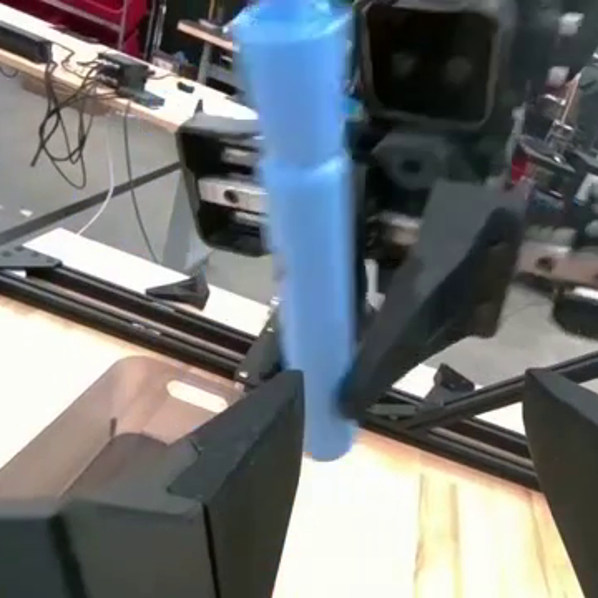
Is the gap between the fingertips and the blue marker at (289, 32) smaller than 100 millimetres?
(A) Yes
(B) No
A
